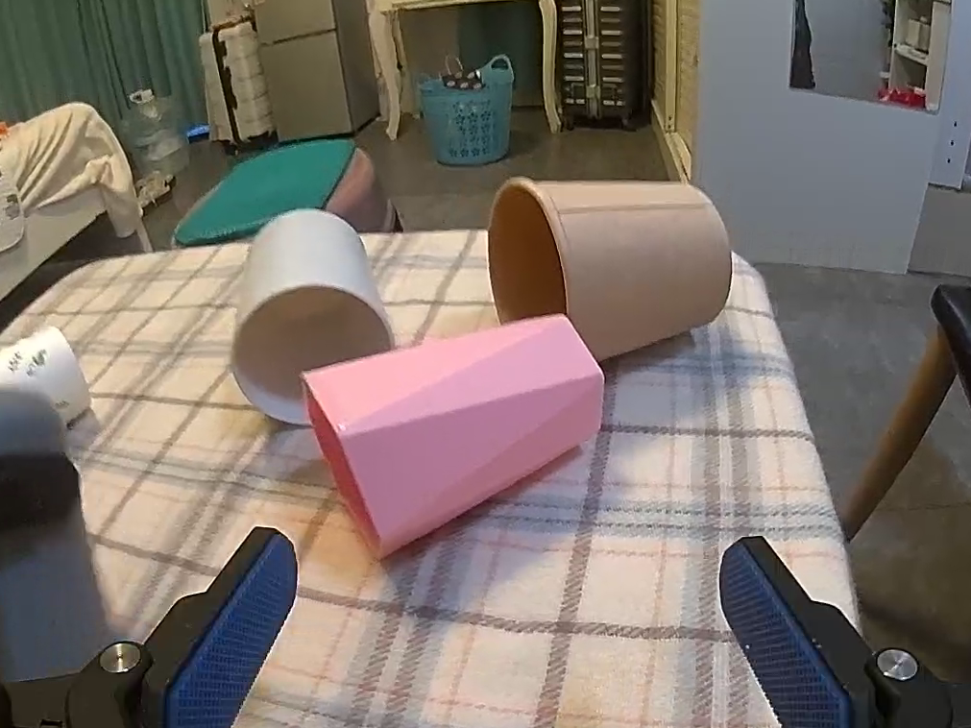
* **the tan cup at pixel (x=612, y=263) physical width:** 8 centimeters
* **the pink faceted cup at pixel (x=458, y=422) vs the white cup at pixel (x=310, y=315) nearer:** the pink faceted cup
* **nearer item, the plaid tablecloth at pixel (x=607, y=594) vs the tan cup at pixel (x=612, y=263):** the plaid tablecloth
